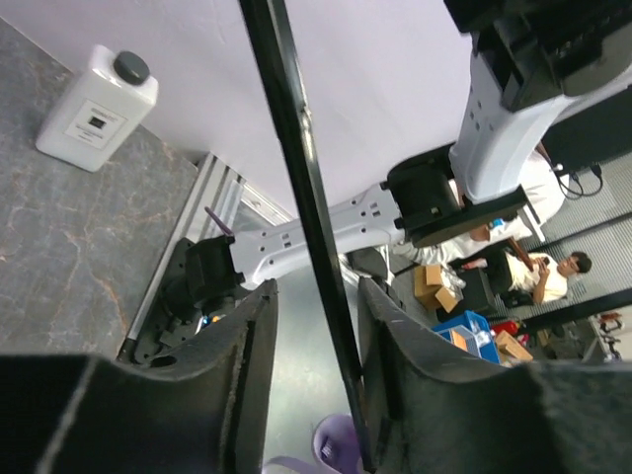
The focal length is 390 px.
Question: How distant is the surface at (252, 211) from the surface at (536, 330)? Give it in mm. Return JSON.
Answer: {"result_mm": 4033}

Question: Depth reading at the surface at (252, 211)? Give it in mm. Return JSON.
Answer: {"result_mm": 750}

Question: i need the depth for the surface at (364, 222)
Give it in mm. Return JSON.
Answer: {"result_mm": 417}

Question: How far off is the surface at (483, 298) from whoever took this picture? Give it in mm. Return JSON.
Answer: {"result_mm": 2981}

